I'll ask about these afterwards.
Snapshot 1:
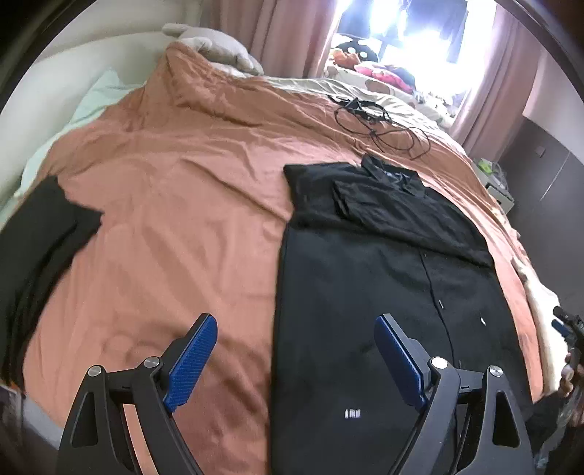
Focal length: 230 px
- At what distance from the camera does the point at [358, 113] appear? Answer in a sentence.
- I'd estimate 26.2 in.
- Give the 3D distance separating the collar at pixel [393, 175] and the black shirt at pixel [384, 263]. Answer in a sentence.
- My estimate is 13.4 in.
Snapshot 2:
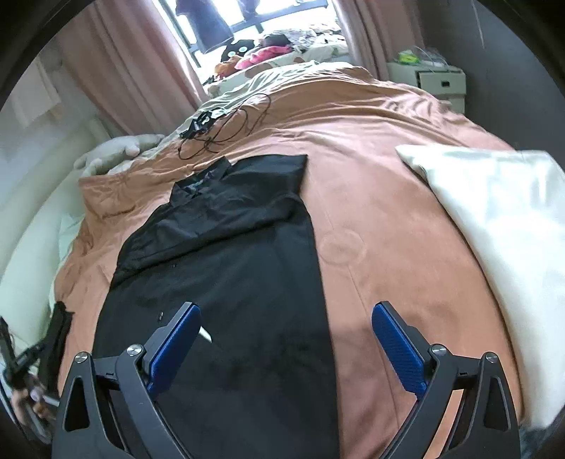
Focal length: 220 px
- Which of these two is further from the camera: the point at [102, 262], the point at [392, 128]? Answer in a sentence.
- The point at [102, 262] is the farther one.
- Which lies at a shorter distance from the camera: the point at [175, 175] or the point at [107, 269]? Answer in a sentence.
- The point at [107, 269] is nearer.
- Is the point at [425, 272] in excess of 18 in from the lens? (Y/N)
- N
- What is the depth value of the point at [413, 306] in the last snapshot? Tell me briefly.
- Estimated at 7.2 in.
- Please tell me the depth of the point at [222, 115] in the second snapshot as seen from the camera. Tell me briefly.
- Maybe 26.7 in.
